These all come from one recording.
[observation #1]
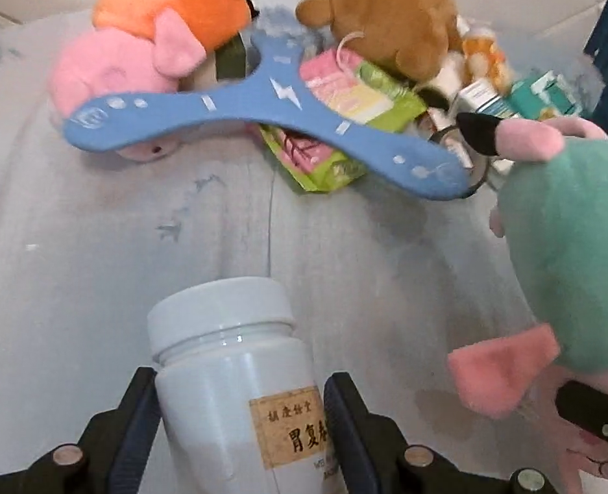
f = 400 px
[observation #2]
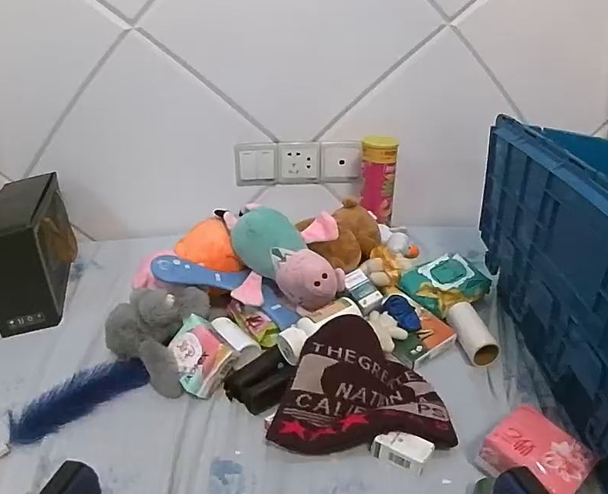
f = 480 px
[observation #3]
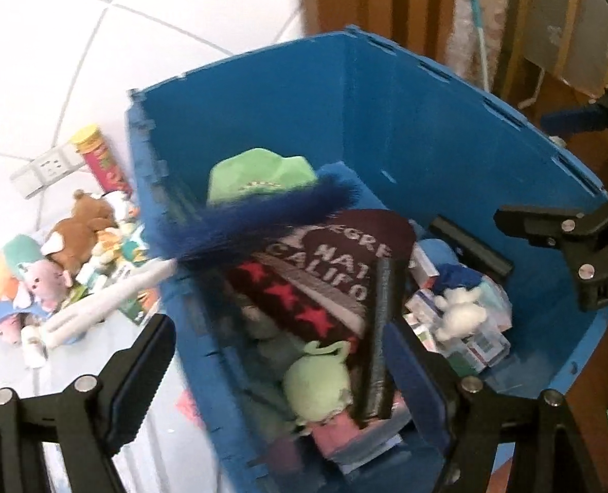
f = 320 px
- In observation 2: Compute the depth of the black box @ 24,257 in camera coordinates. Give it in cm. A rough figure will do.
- 62cm
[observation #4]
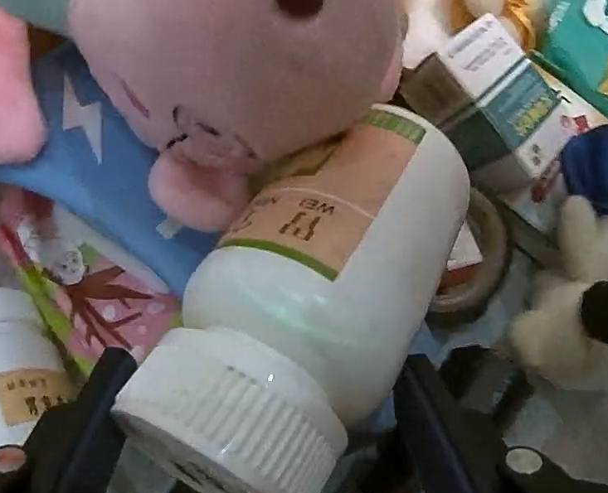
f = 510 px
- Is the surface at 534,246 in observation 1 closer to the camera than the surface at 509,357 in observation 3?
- Yes
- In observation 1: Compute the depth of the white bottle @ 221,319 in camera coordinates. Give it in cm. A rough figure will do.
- 10cm
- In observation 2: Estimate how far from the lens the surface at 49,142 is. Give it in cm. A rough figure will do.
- 86cm
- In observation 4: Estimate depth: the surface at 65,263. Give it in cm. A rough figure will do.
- 16cm
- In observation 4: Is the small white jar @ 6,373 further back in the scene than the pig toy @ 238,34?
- Yes
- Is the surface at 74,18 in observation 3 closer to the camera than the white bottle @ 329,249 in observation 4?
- No
